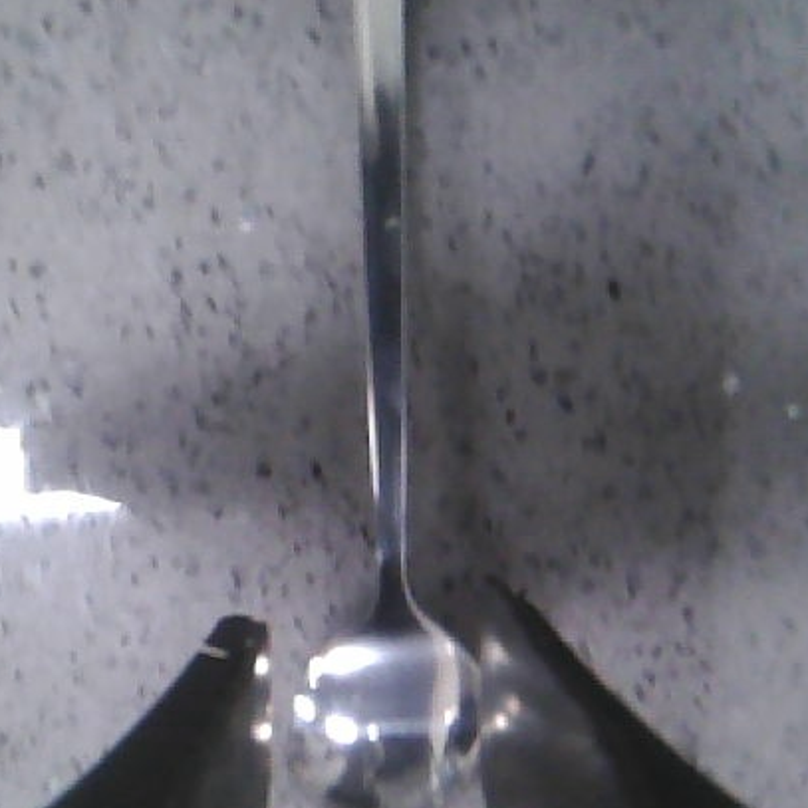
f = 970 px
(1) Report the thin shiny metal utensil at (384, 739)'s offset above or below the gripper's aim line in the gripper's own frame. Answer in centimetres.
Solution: It's 4.1 centimetres down.
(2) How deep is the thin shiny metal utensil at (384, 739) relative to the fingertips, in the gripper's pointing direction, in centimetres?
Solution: Something like 4.2 centimetres.
